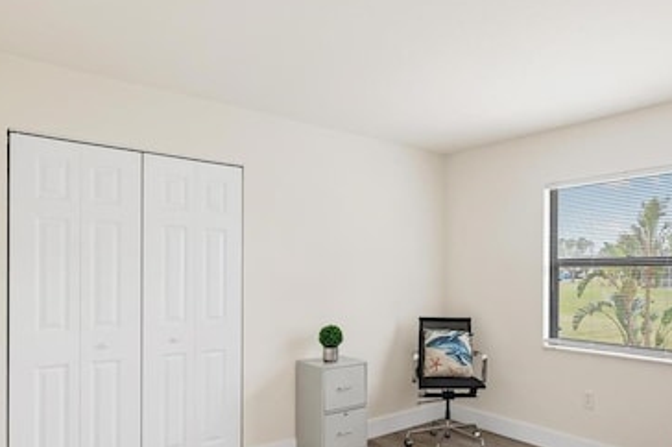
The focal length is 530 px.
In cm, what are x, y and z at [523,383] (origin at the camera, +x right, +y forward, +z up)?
(157, 416, -134)

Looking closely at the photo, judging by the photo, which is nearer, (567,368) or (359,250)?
(567,368)

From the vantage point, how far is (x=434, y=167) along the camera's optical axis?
5.09 m

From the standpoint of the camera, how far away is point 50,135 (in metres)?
3.36

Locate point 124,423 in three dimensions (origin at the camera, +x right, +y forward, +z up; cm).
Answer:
(-128, 340, -124)

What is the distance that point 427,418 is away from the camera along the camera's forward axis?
4.73 meters

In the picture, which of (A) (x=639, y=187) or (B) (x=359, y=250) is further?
(B) (x=359, y=250)

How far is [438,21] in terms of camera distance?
99.4 inches

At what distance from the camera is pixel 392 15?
2508 mm

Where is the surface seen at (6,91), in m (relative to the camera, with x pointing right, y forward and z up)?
(-1.72, 3.27, 0.68)

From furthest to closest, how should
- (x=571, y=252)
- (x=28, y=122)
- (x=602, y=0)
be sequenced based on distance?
(x=571, y=252) > (x=28, y=122) > (x=602, y=0)

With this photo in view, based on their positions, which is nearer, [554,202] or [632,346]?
[632,346]

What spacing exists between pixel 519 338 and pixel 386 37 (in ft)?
8.97

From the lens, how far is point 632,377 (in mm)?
3366

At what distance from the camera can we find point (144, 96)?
12.1 ft

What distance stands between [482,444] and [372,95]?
2.72 m

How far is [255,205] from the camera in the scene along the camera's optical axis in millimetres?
4025

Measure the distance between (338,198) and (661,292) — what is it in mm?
2561

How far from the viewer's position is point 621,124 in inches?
143

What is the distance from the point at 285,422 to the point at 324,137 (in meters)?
2.23

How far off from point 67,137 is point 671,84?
3565 millimetres

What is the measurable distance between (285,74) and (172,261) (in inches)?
55.0

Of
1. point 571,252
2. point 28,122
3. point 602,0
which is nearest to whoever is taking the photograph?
point 602,0
